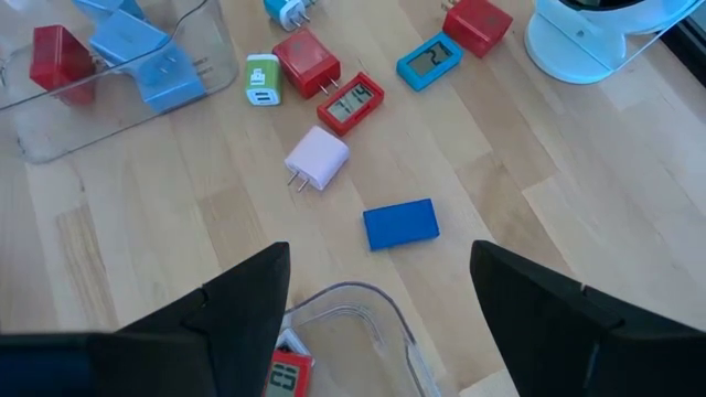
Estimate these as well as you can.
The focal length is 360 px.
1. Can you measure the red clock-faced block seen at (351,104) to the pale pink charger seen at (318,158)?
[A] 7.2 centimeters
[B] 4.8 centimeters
A
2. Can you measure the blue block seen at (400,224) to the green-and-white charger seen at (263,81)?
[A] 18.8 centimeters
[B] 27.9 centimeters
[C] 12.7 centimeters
A
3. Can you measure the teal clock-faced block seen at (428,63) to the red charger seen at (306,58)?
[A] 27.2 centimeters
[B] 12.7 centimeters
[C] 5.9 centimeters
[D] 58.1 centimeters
B
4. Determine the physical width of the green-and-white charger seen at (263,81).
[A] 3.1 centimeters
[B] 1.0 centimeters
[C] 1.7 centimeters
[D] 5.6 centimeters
A
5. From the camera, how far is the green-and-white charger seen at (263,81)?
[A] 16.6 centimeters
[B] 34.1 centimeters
B
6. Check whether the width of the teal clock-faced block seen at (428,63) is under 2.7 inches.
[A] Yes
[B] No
A
